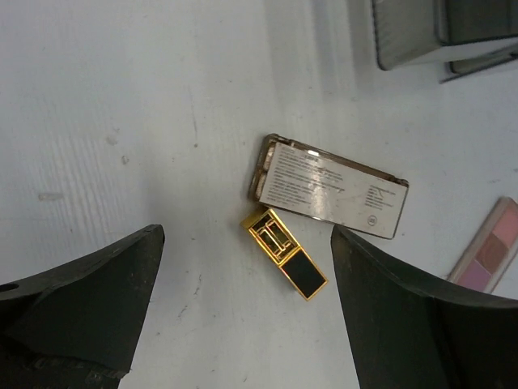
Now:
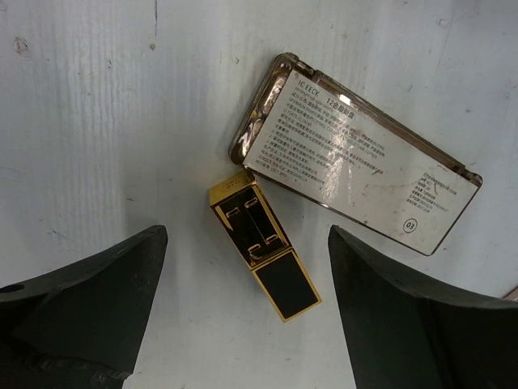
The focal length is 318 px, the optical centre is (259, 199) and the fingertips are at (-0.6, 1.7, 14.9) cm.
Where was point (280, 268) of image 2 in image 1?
[296, 261]
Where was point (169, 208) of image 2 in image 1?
[217, 240]
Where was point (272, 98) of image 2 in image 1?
[268, 160]
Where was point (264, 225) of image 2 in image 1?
[280, 236]
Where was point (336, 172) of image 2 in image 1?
[316, 195]
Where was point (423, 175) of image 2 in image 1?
[370, 186]
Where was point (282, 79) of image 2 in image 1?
[272, 148]
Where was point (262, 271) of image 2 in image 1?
[285, 265]
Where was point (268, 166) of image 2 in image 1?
[274, 199]
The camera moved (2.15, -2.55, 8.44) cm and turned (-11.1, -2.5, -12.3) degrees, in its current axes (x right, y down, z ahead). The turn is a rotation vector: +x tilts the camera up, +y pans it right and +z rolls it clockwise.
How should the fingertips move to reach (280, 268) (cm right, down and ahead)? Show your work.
In image 1: (296, 261)
Lens distortion: small
With the camera's turn undone = (296, 261) rotated by (11.1, 2.5, 12.3) degrees = (302, 207)
Shift in y = 207 − 268 = -61 px
Pixels from centre = 207 − 199 = 8 px
Depth = (focal length × move down − pixels from centre × move ahead) ÷ shift = (318 × (-2.55) − 8 × 8.44) ÷ (-61) = (-810.9 − 67.52) ÷ (-61) = -878.42 ÷ (-61) = 14.4 cm
Right of the camera = (x − centre x) × depth ÷ focal length = (280 − 259) × 14.4 ÷ 318 = 1.0 cm
Down from the camera = (y − centre y) × depth ÷ focal length = (268 − 199) × 14.4 ÷ 318 = 3.1 cm
From the fingertips = (right, down, depth) − fingertips = (1.0, 3.1, 14.4) − (-0.6, 1.7, 14.9) = (1.6, 1.4, -0.5) cm
If I closed now, would that point be between the fingertips? yes
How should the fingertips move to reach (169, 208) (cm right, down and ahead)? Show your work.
In image 1: (217, 240)
Lens distortion: small
With the camera's turn undone = (217, 240) rotated by (11.1, 2.5, 12.3) degrees = (230, 170)
Shift in x = 230 − 169 = 61 px
Pixels from centre = 230 − 259 = -29 px
Depth = (focal length × move right − pixels from centre × move ahead) ÷ shift = (318 × 2.15 − (-29) × 8.44) ÷ 61 = (683.7 − (-244.76)) ÷ 61 = 928.46 ÷ 61 = 15.2 cm
Right of the camera = (x − centre x) × depth ÷ focal length = (169 − 259) × 15.2 ÷ 318 = -4.3 cm
Down from the camera = (y − centre y) × depth ÷ focal length = (208 − 199) × 15.2 ÷ 318 = 0.4 cm
From the fingertips = (right, down, depth) − fingertips = (-4.3, 0.4, 15.2) − (-0.6, 1.7, 14.9) = (-3.7, -1.3, 0.3) cm
If I closed now, would that point be between the fingertips? maybe
